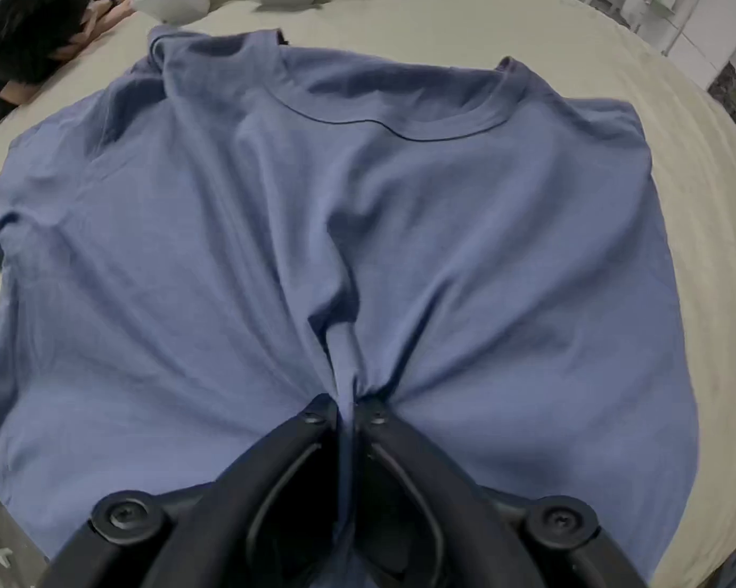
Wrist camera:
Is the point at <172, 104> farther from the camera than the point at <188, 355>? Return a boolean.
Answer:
true
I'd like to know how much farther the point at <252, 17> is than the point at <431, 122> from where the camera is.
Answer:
5.0 centimeters
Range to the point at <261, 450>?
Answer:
7.2 centimeters
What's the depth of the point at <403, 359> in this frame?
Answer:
11.9 centimeters
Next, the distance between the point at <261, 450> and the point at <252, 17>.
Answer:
36.3 centimeters
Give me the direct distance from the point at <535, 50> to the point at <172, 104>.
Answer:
34.5 centimeters
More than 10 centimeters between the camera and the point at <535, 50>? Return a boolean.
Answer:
true
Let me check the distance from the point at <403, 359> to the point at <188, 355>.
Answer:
9.5 centimeters
